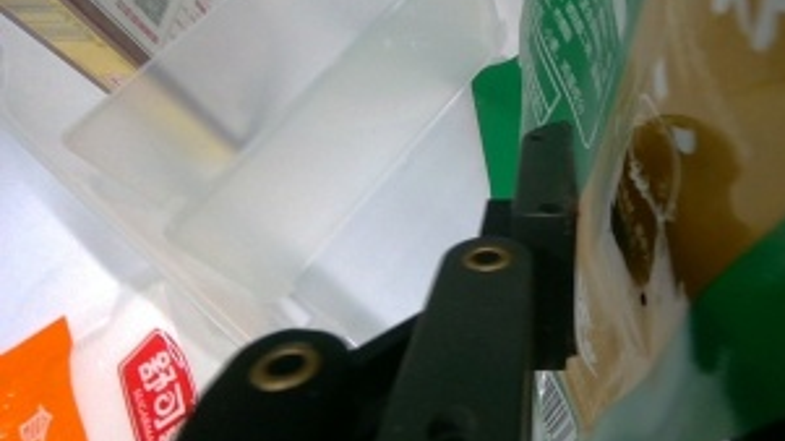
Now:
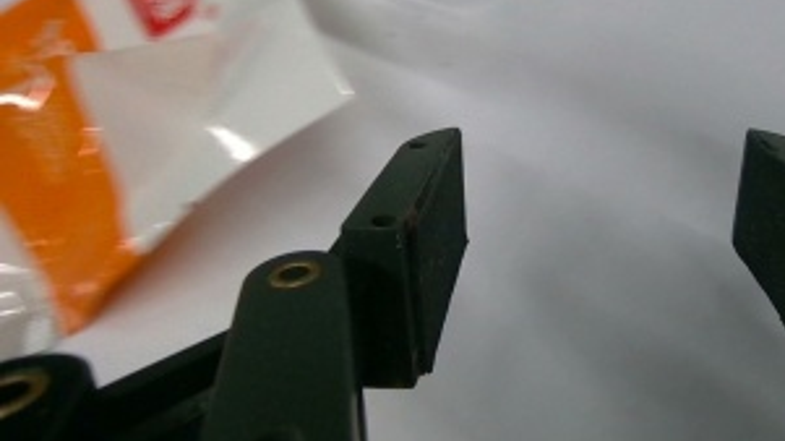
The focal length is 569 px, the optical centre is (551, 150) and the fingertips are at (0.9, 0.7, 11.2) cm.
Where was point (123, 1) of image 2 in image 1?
[127, 414]
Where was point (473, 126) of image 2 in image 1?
out of view
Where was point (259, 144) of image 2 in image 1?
out of view
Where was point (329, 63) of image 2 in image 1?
out of view
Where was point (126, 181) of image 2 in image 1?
out of view
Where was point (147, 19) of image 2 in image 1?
out of view
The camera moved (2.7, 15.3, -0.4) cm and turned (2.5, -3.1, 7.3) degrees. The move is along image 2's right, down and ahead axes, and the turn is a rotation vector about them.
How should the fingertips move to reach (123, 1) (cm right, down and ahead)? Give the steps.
Match in image 1: (127, 414)
Lens distortion: small
Without the rotation = (127, 414) rotated by (-2.5, 3.1, -7.3) degrees = (201, 484)
Disparity in y = 484 − 1 = 483 px
Pixels from centre = 484 − 150 = 334 px
Depth = (focal length × move down − pixels from centre × move ahead) ÷ disparity = (569 × 15.3 − 334 × (-0.4)) ÷ 483 = (8705.7 − (-133.6)) ÷ 483 = 8839.3 ÷ 483 = 18.3 cm
Right of the camera ≈ -13.9 cm
Down from the camera ≈ -4.9 cm
From the fingertips = (right, down, depth) − fingertips = (-13.9, -4.9, 18.3) − (0.9, 0.7, 11.2) = (-14.8, -5.6, 7.1) cm
Would closing now pinch that exact spot? no
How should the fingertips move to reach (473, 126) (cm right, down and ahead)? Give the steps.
Match in image 1: out of view, so can't triangulate
Estimated depth ≈ 14.4 cm
Right of the camera = (x − centre x) × depth ÷ focal length = (473 − 551) × 14.4 ÷ 569 = -2.0 cm
Down from the camera = (y − centre y) × depth ÷ focal length = (126 − 150) × 14.4 ÷ 569 = -0.6 cm
From the fingertips = (right, down, depth) − fingertips = (-2.0, -0.6, 14.4) − (0.9, 0.7, 11.2) = (-2.9, -1.3, 3.2) cm
Would closing now pinch that exact spot? no
